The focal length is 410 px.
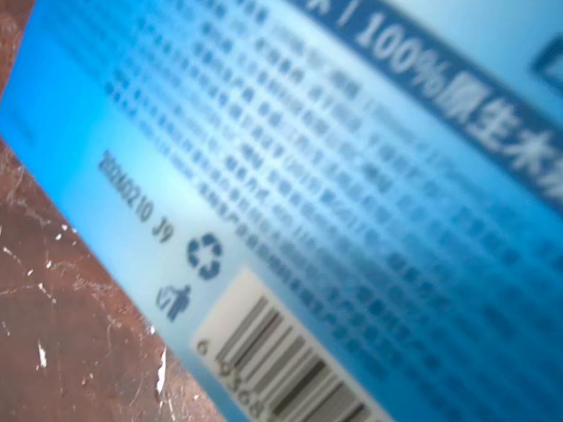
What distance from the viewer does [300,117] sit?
6.3 cm

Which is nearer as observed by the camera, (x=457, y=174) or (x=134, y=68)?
(x=457, y=174)

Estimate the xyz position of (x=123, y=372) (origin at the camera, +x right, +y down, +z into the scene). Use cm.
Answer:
(-7.0, 6.7, 17.1)

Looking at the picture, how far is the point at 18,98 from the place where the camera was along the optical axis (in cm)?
9.1

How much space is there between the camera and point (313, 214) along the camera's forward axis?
0.06 meters

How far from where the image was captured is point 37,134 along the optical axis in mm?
88

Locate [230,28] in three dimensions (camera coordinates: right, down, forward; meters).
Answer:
(-0.009, -0.027, 0.068)

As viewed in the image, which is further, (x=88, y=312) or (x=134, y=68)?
(x=88, y=312)

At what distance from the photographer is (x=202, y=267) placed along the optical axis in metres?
0.07

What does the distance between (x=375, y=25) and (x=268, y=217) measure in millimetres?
29

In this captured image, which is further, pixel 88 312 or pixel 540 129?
pixel 88 312

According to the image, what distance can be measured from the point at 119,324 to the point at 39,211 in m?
0.07

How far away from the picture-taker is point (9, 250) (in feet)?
0.65

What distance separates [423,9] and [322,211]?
0.091 feet

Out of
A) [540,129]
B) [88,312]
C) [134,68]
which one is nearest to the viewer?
[540,129]

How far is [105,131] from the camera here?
0.08 meters

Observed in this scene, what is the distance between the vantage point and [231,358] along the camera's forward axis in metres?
0.07

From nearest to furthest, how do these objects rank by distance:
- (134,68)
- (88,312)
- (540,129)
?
1. (540,129)
2. (134,68)
3. (88,312)

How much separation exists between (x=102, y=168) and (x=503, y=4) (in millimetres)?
69

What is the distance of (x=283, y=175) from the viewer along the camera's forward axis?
0.211 ft

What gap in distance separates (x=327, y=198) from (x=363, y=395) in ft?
0.09

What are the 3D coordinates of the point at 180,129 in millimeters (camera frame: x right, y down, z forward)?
(-18, -13, 72)

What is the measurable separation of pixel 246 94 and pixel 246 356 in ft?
0.13
